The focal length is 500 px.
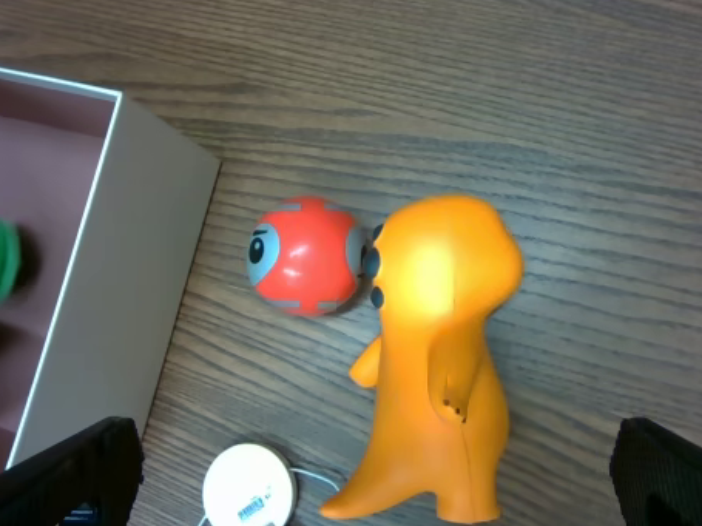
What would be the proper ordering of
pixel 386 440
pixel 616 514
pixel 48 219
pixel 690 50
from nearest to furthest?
pixel 386 440 < pixel 616 514 < pixel 690 50 < pixel 48 219

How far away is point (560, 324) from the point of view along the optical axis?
0.251m

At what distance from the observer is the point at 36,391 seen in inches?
8.13

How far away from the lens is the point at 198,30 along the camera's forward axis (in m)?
0.318

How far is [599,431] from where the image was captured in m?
0.241

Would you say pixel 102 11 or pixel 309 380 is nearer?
pixel 309 380

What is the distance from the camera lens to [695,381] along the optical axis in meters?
0.235

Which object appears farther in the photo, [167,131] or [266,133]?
[266,133]

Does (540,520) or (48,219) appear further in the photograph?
(48,219)

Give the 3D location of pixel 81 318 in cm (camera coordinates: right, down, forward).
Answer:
(-11.8, 2.4, 22.3)

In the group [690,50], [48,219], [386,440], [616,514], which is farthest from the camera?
[48,219]

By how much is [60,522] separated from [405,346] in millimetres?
150

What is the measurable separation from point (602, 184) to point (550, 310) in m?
0.072

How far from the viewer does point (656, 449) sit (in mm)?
79

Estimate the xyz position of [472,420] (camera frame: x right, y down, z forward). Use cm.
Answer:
(4.8, 6.2, 19.5)

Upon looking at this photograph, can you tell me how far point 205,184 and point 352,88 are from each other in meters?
0.102

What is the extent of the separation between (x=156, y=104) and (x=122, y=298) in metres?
0.136

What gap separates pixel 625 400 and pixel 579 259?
73 millimetres

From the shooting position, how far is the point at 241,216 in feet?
0.968

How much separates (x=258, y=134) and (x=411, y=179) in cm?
9.6

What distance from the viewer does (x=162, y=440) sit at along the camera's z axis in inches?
11.32

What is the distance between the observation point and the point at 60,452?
0.077 metres

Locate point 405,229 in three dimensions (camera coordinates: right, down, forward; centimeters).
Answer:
(2.3, -1.5, 21.5)
